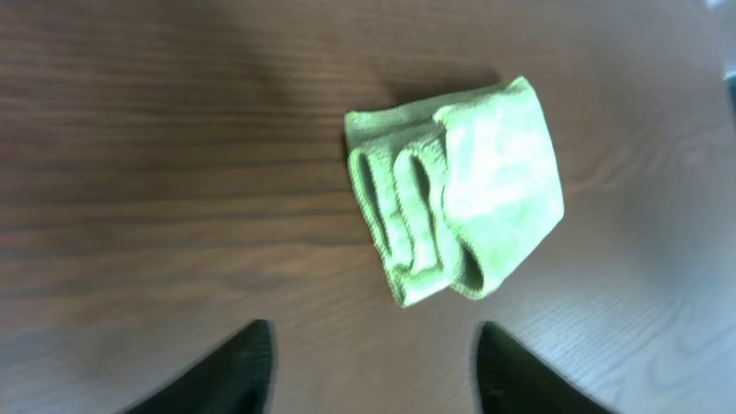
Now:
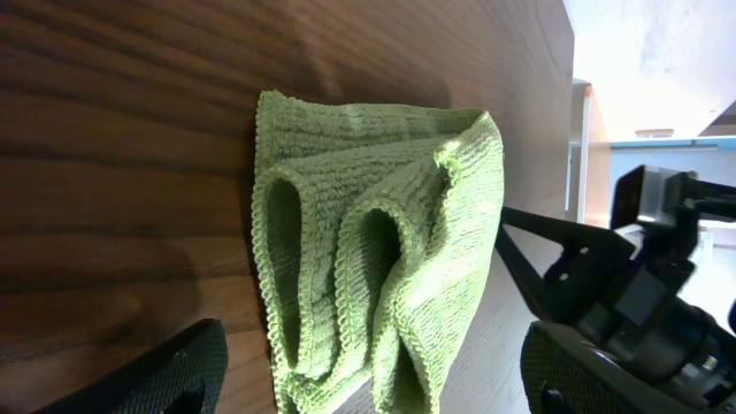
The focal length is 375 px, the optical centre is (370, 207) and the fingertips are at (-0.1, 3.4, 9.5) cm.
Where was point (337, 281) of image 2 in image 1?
[400, 201]
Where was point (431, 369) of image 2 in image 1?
[491, 260]
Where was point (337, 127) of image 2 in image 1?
[392, 120]
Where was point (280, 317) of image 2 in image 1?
[379, 232]
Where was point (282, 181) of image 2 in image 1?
[361, 154]
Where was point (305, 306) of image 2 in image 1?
[385, 217]
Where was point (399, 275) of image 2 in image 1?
[431, 190]
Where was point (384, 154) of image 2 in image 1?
[426, 127]
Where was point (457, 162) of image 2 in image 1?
[449, 116]
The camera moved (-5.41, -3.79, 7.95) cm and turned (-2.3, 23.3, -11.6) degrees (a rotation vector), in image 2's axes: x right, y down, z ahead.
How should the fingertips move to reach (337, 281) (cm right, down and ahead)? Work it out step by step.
Match in image 1: (400, 201)
Lens distortion: small
Without the rotation = (400, 201) rotated by (2.3, -23.3, 11.6) degrees = (246, 175)
Shift in y = 175 - 281 = -106 px
Pixels from centre = 175 - 207 = -32 px
Depth = (focal length * move down - pixels from centre * move ahead) / shift = (375 * (-3.79) - (-32) * 7.95) / (-106) = (-1421.25 - (-254.4)) / (-106) = -1166.85 / (-106) = 11.0 cm
Right of the camera = (x - centre x) * depth / focal length = (337 - 370) * 11.0 / 375 = -1.0 cm
Down from the camera = (y - centre y) * depth / focal length = (281 - 207) * 11.0 / 375 = 2.2 cm
From the fingertips = (right, down, depth) - fingertips = (-1.0, 2.2, 11.0) - (-0.1, 3.4, 9.5) = (-0.9, -1.2, 1.5) cm
Would the fingertips close on that exact spot? no
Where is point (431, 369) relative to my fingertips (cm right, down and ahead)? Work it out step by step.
Match in image 1: (491, 260)
Lens distortion: small
Without the rotation = (491, 260) rotated by (2.3, -23.3, 11.6) degrees = (324, 250)
Shift in y = 250 - 369 = -119 px
Pixels from centre = 250 - 207 = 43 px
Depth = (focal length * move down - pixels from centre * move ahead) / shift = (375 * (-3.79) - 43 * 7.95) / (-119) = (-1421.25 - 341.85) / (-119) = -1763.1 / (-119) = 14.8 cm
Right of the camera = (x - centre x) * depth / focal length = (431 - 370) * 14.8 / 375 = 2.4 cm
Down from the camera = (y - centre y) * depth / focal length = (369 - 207) * 14.8 / 375 = 6.4 cm
From the fingertips = (right, down, depth) - fingertips = (2.4, 6.4, 14.8) - (-0.1, 3.4, 9.5) = (2.5, 3.0, 5.3) cm
Would the fingertips close on that exact spot? no
